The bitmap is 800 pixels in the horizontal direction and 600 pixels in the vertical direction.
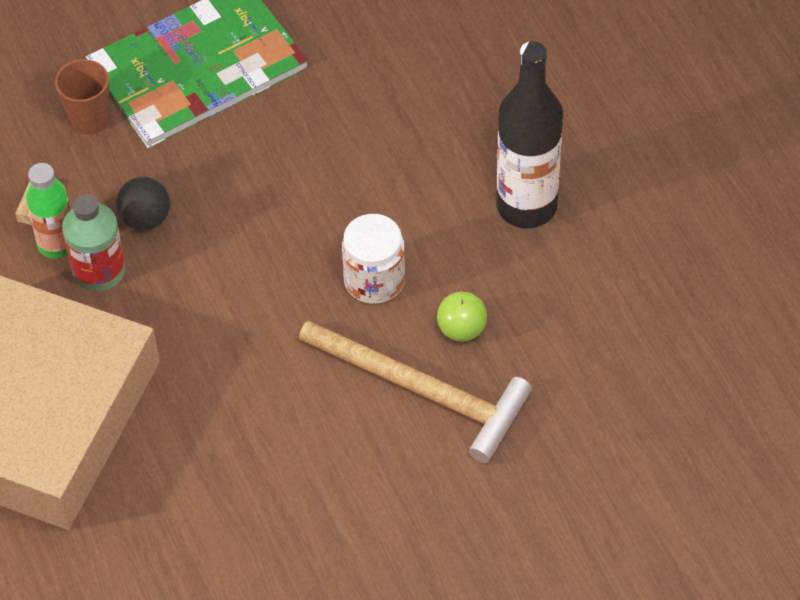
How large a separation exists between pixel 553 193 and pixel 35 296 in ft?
2.100

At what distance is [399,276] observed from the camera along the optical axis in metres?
3.049

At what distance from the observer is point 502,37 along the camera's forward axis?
3.299m

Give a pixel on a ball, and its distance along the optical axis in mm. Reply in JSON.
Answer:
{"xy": [143, 203], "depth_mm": 3089}

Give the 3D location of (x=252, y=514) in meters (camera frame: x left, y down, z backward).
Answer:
(0.170, 0.247, -2.919)

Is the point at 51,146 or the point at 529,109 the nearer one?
the point at 529,109

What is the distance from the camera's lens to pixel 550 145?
9.847ft

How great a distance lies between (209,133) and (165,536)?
0.578m

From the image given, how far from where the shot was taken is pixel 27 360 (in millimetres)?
2948

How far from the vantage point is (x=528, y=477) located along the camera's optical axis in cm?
294.0

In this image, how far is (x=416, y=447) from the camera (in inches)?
116.70

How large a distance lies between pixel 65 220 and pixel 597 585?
0.768 meters

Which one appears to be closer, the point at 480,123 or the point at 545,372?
the point at 545,372

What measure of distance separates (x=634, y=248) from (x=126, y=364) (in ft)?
2.116

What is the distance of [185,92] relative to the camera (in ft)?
10.626

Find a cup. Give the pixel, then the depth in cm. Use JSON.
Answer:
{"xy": [84, 94], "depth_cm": 322.9}

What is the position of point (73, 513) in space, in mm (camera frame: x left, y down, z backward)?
(375, 245, -2907)

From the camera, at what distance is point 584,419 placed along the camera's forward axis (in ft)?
9.781

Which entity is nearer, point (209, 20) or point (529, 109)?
point (529, 109)
